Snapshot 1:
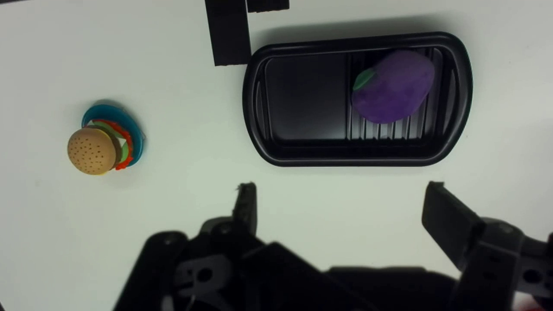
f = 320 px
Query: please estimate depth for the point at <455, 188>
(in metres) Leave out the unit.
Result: 0.43
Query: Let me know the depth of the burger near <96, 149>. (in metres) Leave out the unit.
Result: 0.43
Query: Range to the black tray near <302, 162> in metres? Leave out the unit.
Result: 0.42
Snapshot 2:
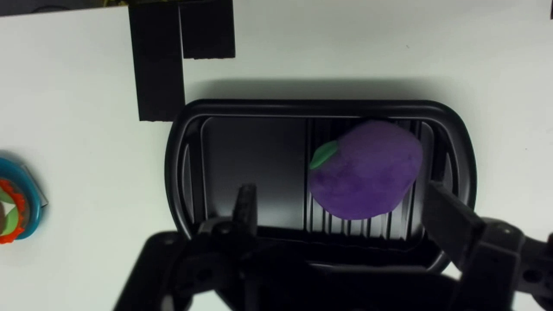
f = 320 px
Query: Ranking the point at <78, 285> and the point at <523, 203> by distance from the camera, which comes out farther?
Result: point at <78, 285>
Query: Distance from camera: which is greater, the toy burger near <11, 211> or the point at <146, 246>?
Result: toy burger near <11, 211>
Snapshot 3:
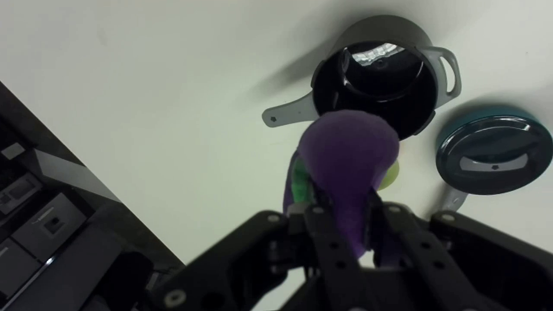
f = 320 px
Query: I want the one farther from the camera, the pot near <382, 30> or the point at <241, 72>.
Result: point at <241, 72>
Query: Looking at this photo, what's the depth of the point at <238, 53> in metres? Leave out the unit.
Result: 0.41
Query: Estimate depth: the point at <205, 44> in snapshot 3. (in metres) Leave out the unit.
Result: 0.41
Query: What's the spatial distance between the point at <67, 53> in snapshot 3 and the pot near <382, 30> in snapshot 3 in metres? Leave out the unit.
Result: 0.45
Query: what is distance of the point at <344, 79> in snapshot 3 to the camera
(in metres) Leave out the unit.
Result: 0.35
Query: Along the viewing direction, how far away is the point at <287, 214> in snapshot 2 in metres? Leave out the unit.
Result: 0.31
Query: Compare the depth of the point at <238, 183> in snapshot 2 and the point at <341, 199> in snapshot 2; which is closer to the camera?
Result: point at <341, 199> in snapshot 2
